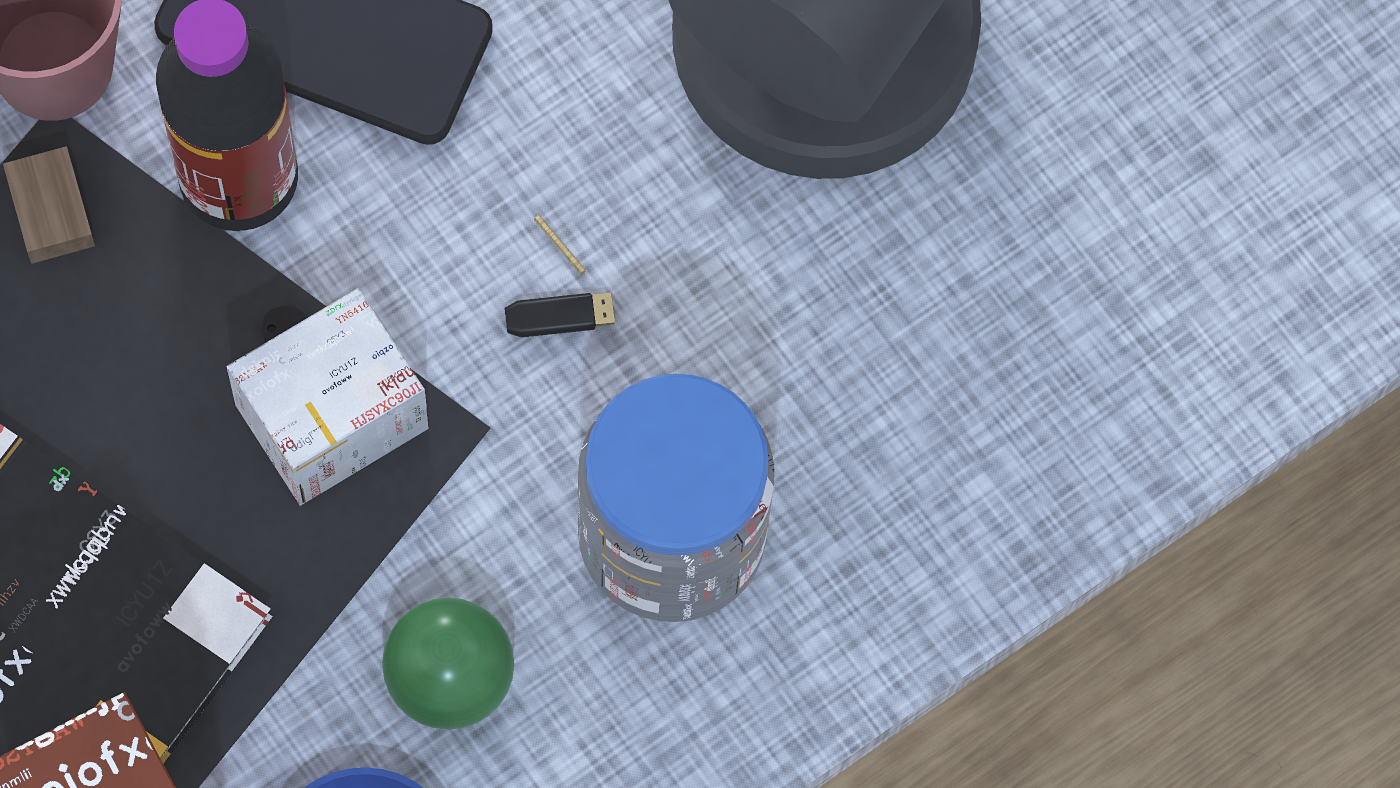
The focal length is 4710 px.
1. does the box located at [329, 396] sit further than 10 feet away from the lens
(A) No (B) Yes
A
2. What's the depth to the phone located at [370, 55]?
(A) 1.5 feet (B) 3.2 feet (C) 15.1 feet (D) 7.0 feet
D
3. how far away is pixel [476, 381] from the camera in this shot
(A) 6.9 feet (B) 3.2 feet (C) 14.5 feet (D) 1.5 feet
A
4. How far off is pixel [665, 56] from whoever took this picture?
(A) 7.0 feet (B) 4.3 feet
A
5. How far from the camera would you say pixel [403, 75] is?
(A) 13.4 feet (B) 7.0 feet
B
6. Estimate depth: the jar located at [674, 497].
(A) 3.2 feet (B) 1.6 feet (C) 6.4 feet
C
